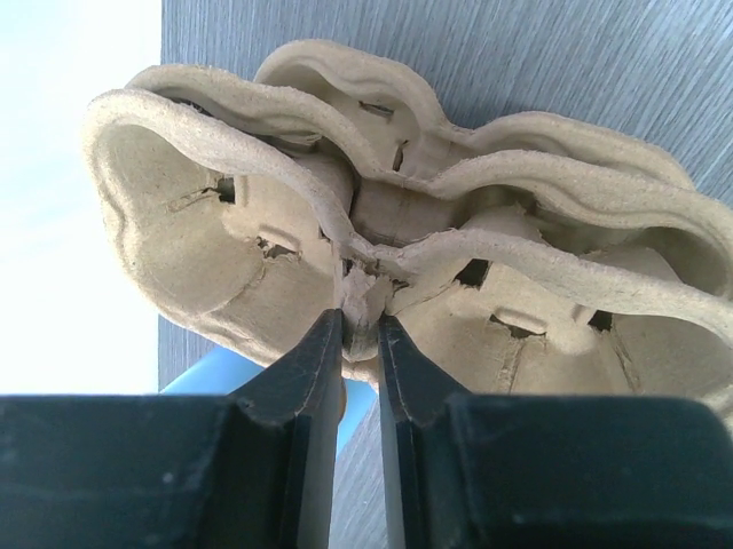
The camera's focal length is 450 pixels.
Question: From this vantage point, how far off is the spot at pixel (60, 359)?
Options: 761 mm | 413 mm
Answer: 413 mm

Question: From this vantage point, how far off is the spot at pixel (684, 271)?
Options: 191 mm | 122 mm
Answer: 122 mm

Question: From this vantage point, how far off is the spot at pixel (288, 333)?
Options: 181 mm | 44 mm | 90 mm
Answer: 181 mm

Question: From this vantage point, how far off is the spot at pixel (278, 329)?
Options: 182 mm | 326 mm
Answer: 182 mm

